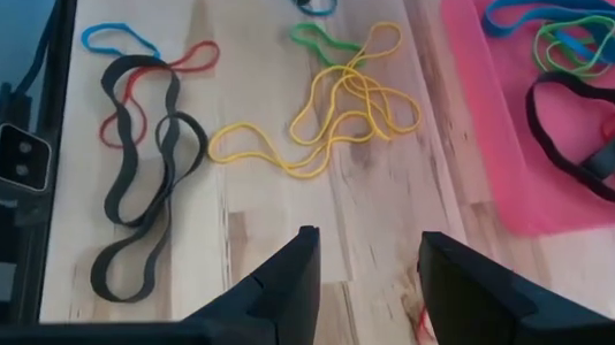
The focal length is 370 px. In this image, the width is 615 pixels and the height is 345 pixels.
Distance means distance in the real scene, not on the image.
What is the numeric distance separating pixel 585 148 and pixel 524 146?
0.159ft

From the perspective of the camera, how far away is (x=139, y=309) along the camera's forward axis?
0.27m

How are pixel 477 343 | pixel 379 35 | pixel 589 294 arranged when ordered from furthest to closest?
pixel 379 35 → pixel 589 294 → pixel 477 343

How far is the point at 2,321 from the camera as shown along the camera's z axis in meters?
0.28

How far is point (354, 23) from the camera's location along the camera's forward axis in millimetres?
343

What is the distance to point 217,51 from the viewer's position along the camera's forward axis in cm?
34.5

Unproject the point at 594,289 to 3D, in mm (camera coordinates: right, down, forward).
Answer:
(203, 83, 244)

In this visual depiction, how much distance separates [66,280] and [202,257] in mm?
100

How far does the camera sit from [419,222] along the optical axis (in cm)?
27.3

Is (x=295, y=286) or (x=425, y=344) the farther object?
(x=425, y=344)

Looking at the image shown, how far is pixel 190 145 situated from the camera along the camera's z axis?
315mm

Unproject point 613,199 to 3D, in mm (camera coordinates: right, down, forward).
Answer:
(228, 20, 258)

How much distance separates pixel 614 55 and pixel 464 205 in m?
0.19

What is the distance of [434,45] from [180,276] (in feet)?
0.93

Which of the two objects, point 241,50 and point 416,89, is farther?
point 241,50

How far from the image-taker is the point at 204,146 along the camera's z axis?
0.31 metres

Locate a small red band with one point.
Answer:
[425,328]

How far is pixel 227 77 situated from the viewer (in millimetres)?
334
